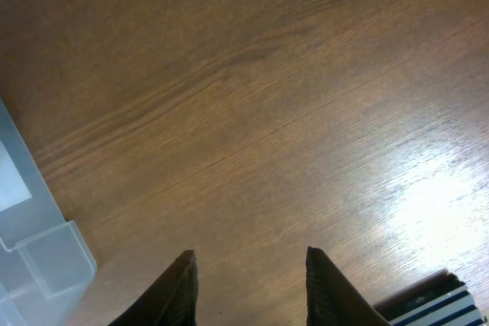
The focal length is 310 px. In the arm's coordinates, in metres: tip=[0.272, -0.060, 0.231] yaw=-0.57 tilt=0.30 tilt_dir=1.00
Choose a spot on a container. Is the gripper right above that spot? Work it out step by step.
Container: pixel (19, 264)
Spot straight below the gripper: (245, 156)
Offset right in the image ≈ -0.258 m
Offset up in the image ≈ -0.127 m
Image right, in the arm's axes = (cos(yaw), sin(yaw)) = (cos(-0.57), sin(-0.57)) = (0.842, -0.540)
Image up, in the arm's axes = (-sin(yaw), cos(yaw)) = (0.540, 0.842)
Move = offset right · image right + offset up · image up = -0.258 · (0.842, -0.540) + (-0.127) · (0.540, 0.842) = (-0.286, 0.032) m
Target = tip + move = (0.272, -0.060) + (-0.286, 0.032) = (-0.014, -0.028) m
Distance to move = √((-0.286)² + 0.032²) = 0.288 m
Lined up (within 0.02 m)? 0.288 ≥ 0.02, so no
